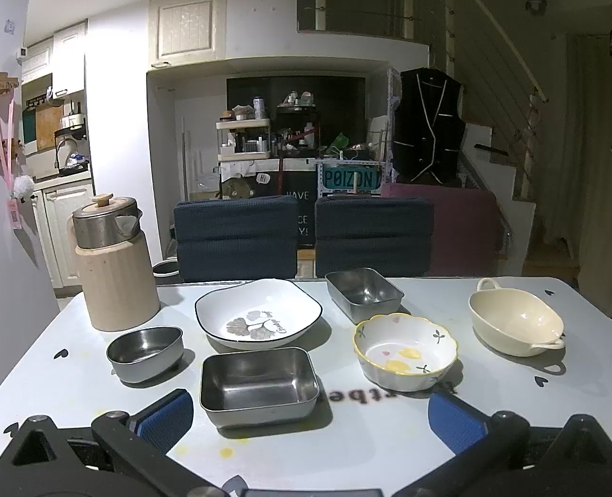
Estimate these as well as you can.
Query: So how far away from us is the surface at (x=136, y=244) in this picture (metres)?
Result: About 0.570 metres.
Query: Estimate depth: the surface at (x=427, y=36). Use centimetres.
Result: About 186.9 centimetres.
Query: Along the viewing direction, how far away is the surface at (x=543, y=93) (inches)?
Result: About 77.9 inches.
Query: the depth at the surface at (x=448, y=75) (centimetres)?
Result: About 193.5 centimetres.
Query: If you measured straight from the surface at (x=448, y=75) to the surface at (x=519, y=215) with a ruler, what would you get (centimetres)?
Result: About 112.0 centimetres.
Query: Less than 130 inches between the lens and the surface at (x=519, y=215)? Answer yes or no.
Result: Yes.
